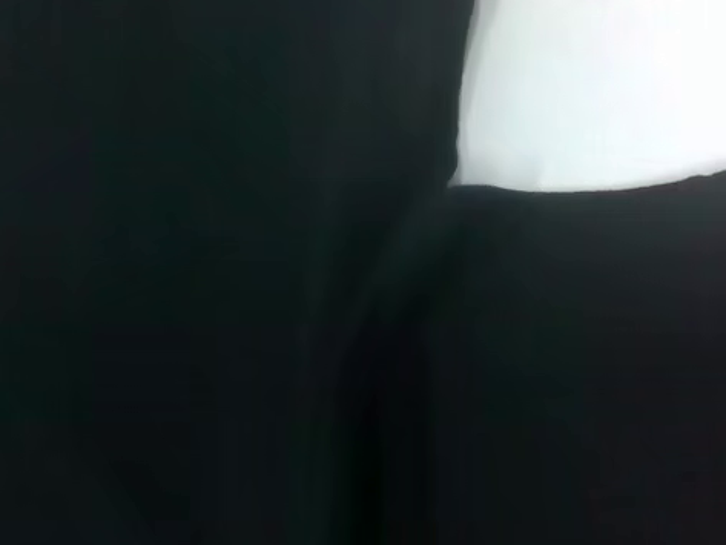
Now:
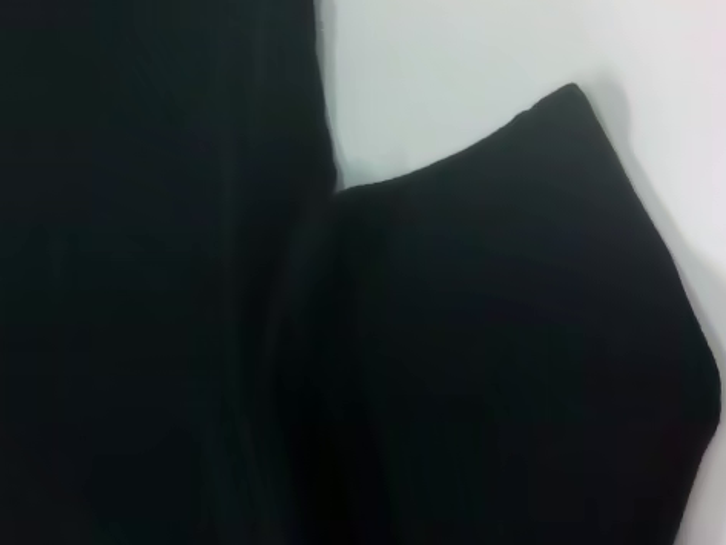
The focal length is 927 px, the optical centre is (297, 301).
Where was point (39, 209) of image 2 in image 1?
[96, 90]
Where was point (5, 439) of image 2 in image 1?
out of view
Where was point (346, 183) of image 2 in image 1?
[464, 178]
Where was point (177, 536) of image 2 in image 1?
[168, 484]
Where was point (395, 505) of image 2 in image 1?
[436, 530]
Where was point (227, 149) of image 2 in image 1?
[342, 101]
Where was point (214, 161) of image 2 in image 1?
[322, 108]
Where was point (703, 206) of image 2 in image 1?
out of view
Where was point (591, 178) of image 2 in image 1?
out of view
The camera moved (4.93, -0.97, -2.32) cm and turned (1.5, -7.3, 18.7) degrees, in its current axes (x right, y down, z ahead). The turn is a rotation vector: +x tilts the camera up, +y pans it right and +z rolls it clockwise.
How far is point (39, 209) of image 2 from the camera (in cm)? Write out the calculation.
Same point in image 1: (96, 90)
Lens distortion: small
Without the rotation = (96, 90) rotated by (-1.5, 7.3, -18.7) degrees = (164, 174)
Shift in x = 164 - 39 = 125 px
Pixels from centre = 164 - 297 = -133 px
Depth = (focal length * move right - pixels from centre * move ahead) / shift = (927 * 4.93 - (-133) * (-2.32)) / 125 = (4570.11 - 308.56) / 125 = 4261.55 / 125 = 34.1 cm
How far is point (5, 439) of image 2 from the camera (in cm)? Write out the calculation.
Same point in image 1: out of view, so can't triangulate
Depth: about 32.4 cm
